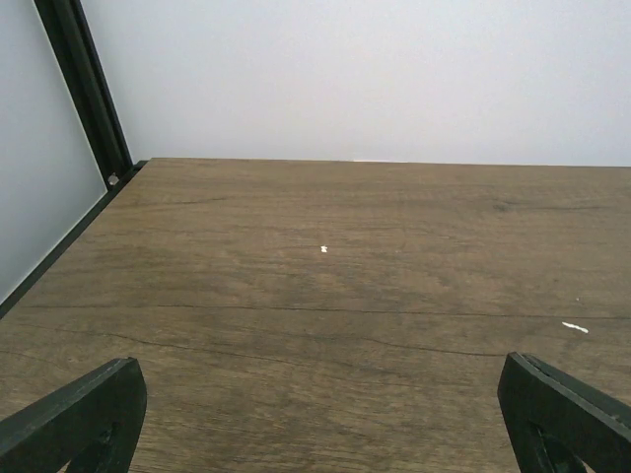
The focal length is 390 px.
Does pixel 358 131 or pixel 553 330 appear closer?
pixel 553 330

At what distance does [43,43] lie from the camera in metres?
0.370

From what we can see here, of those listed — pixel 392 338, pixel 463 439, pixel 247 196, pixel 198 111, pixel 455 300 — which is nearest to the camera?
pixel 463 439

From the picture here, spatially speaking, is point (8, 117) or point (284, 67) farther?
point (284, 67)

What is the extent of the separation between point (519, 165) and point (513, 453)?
0.373 meters

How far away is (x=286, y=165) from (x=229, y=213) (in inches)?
4.42

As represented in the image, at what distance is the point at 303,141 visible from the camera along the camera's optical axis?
1.529 ft

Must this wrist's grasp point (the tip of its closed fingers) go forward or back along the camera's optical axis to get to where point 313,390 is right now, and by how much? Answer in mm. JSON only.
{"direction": "forward", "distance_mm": 122}

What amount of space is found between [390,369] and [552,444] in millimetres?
150

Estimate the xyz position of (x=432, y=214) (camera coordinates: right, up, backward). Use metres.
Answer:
(0.106, 0.024, -0.362)

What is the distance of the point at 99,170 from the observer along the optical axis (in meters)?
0.456

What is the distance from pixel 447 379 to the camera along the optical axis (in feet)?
0.727

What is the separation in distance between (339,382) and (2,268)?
0.307 meters

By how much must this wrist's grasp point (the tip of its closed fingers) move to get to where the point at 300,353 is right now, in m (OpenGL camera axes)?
(-0.013, -0.035, -0.143)

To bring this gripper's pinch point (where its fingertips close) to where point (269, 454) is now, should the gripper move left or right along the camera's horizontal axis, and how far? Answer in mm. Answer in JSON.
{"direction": "left", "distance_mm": 25}

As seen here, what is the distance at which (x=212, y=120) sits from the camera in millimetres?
457

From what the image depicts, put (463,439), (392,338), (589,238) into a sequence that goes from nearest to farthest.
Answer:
(463,439), (392,338), (589,238)

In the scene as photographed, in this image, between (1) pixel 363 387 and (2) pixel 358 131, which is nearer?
(1) pixel 363 387

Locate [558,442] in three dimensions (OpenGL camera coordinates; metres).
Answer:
(0.050, -0.043, -0.080)

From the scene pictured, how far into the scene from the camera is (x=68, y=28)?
1.235ft

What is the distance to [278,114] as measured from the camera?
0.448 meters

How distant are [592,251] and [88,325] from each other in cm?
38.6

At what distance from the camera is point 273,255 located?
12.42 inches

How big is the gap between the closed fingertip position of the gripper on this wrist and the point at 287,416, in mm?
126

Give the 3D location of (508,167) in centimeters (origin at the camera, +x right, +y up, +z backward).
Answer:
(21.6, 8.4, -44.0)

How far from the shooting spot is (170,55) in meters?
0.415

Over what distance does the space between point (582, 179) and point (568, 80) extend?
0.351 feet
